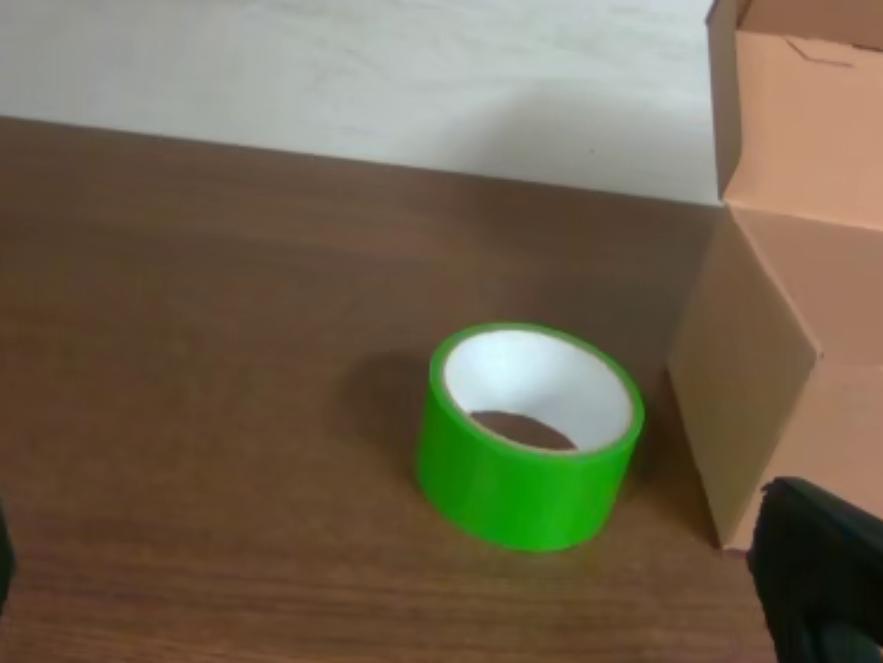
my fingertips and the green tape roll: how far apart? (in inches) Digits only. 8.5
